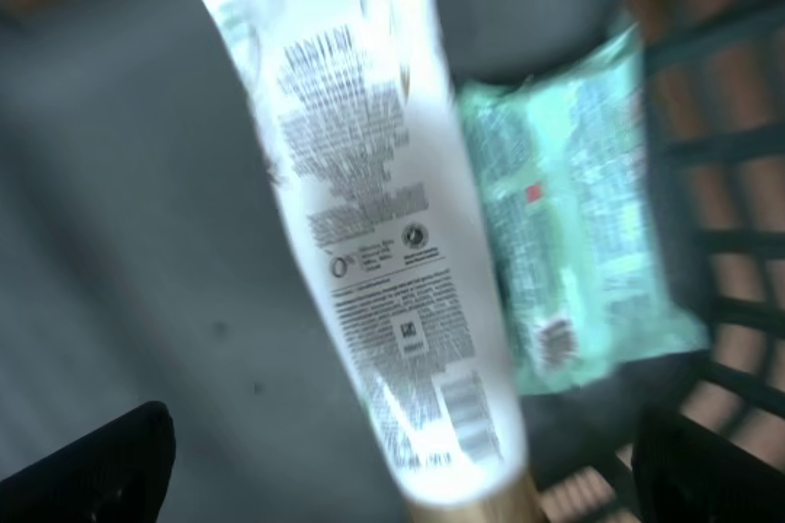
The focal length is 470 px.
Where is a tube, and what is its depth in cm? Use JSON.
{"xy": [337, 58], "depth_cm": 14.0}
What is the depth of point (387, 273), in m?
0.146
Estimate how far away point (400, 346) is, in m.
0.147
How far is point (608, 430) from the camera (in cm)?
19.4
